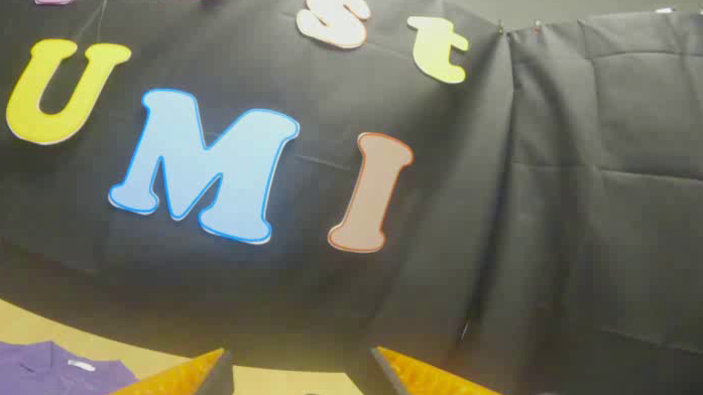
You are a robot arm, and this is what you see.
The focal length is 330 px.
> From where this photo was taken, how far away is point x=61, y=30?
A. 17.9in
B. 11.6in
A. 17.9in
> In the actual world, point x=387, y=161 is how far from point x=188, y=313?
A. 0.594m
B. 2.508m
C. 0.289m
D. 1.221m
A. 0.594m
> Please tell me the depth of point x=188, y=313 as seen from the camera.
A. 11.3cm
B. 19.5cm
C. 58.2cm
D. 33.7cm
C. 58.2cm
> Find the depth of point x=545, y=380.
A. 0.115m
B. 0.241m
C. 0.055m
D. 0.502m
D. 0.502m
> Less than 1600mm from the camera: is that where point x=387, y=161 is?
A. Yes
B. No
A. Yes
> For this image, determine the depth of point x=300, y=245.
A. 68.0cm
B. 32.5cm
A. 68.0cm
